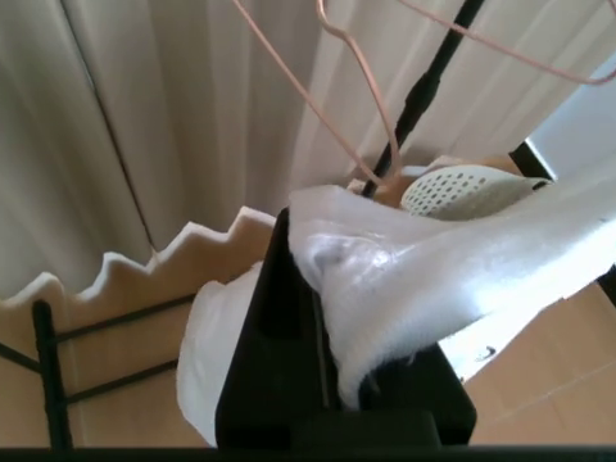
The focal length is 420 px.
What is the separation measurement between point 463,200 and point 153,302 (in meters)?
0.995

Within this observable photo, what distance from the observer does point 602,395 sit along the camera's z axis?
1.305m

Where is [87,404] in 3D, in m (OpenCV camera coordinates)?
(-0.569, 0.451, 1.058)

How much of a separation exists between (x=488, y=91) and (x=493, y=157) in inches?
20.10

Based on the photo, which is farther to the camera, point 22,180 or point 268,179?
point 268,179

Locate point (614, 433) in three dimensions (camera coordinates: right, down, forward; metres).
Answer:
(0.889, 0.589, 1.256)

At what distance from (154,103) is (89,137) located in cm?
13.9

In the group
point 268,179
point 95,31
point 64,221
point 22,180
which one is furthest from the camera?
point 268,179

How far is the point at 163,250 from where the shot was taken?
50.36 inches

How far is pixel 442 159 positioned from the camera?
1518 millimetres

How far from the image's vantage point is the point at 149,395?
3.585 ft

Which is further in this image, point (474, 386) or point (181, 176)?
point (474, 386)

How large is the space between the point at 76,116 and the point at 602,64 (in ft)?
4.774

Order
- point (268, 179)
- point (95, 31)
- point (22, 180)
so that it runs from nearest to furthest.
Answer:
point (95, 31) < point (22, 180) < point (268, 179)

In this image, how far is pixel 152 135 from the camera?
0.856m

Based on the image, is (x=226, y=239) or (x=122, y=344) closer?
(x=122, y=344)

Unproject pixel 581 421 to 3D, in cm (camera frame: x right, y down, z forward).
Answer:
(79.8, 55.7, 125.4)

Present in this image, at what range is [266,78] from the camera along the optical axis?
89.0 centimetres

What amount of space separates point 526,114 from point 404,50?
2.410 feet

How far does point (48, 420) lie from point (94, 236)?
1.557 feet

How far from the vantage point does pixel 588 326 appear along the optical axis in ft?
4.631

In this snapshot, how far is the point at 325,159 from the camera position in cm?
125.9

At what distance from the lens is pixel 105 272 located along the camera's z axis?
123.4cm
